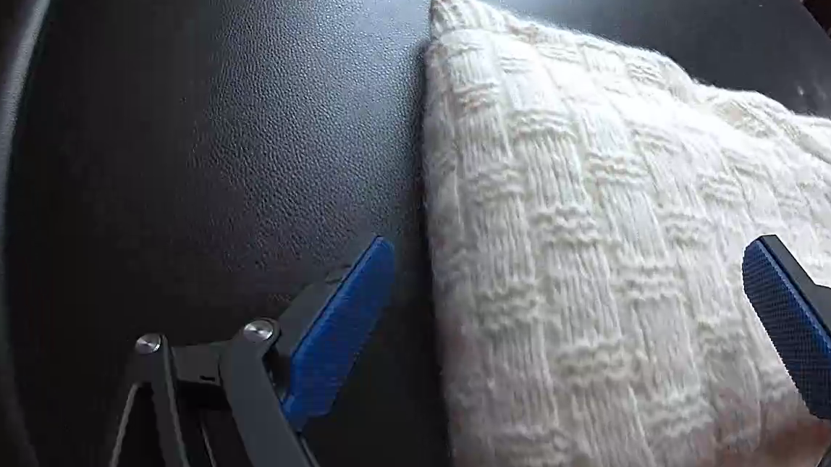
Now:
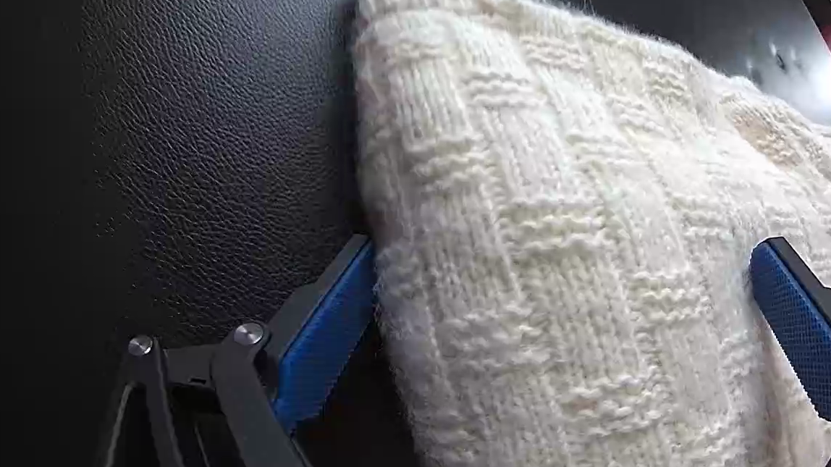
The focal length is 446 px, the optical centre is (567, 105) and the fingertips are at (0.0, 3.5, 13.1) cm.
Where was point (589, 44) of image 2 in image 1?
[584, 49]
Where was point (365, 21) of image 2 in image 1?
[434, 38]
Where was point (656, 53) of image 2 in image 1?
[638, 55]
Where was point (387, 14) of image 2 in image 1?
[449, 31]
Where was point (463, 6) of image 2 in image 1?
[499, 29]
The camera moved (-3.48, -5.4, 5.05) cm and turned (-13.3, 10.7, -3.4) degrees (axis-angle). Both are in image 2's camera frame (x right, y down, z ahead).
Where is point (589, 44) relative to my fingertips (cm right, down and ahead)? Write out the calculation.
Match in image 1: (584, 49)
Lens distortion: small
With the camera's turn undone = (584, 49) rotated by (13.3, -10.7, 3.4) degrees = (505, -64)
Parallax in y = -64 - 44 = -108 px
Pixels from centre = -64 - 105 = -169 px
Depth = (focal length · move down - pixels from centre · move ahead) / parallax = (446 · (-5.4) - (-169) · 5.05) / (-108) = (-2408.4 - (-853.45)) / (-108) = -1554.95 / (-108) = 14.4 cm
Right of the camera = (x - centre x) · depth / focal length = (589 - 567) · 14.4 / 446 = 0.7 cm
Down from the camera = (y - centre y) · depth / focal length = (44 - 105) · 14.4 / 446 = -2.0 cm
Offset = (right, down, depth) - fingertips = (0.7, -2.0, 14.4) - (0.0, 3.5, 13.1) = (0.7, -5.5, 1.3) cm
Between the fingers? no
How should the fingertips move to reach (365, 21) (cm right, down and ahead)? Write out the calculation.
Match in image 1: (434, 38)
Lens distortion: large, but it has little effect on this depth
With the camera's turn undone = (434, 38) rotated by (13.3, -10.7, 3.4) degrees = (331, -96)
Parallax in y = -96 - 21 = -117 px
Pixels from centre = -96 - 105 = -201 px
Depth = (focal length · move down - pixels from centre · move ahead) / parallax = (446 · (-5.4) - (-201) · 5.05) / (-117) = (-2408.4 - (-1015.05)) / (-117) = -1393.35 / (-117) = 11.9 cm
Right of the camera ≈ -5.9 cm
Down from the camera ≈ -2.5 cm
Offset = (right, down, depth) - fingertips = (-5.9, -2.5, 11.9) - (0.0, 3.5, 13.1) = (-5.9, -6.0, -1.2) cm
Between the fingers? no
